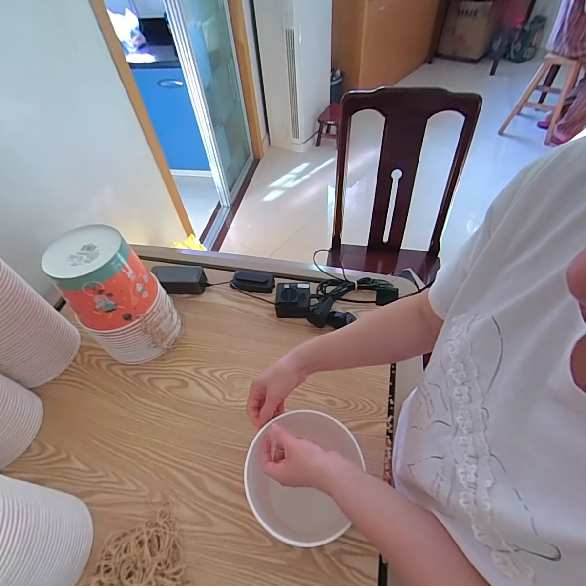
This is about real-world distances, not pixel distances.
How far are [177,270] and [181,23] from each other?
1.650 metres

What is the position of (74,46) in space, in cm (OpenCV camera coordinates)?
(-66.7, -75.2, 102.4)

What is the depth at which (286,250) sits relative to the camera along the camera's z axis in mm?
2018

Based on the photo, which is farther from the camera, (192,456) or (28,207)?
(28,207)

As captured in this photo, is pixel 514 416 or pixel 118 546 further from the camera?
pixel 118 546

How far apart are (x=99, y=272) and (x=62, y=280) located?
0.055 meters

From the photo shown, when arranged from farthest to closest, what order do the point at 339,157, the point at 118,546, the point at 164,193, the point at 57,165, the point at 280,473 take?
the point at 164,193
the point at 57,165
the point at 339,157
the point at 118,546
the point at 280,473

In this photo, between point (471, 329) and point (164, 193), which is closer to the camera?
point (471, 329)

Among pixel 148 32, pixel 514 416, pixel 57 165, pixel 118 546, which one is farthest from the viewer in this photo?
pixel 148 32

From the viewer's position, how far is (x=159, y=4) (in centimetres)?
205.7

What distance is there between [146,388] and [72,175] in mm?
1126

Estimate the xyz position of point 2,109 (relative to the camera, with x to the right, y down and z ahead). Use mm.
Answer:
(-1007, -637, 1161)

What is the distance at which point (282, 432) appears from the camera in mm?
460

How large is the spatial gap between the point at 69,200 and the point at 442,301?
1.571 m

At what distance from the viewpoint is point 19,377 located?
65.5cm

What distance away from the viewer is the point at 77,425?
64.4 cm

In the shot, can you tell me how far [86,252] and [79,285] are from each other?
70 mm

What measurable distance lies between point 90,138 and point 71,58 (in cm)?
27.3

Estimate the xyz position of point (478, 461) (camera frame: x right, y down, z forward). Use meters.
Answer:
(0.161, 0.146, 0.291)

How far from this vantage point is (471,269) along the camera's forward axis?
0.346 meters

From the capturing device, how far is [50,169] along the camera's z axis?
133.2 centimetres

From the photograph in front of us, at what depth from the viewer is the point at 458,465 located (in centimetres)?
30.9

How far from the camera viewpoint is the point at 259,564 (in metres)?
0.501
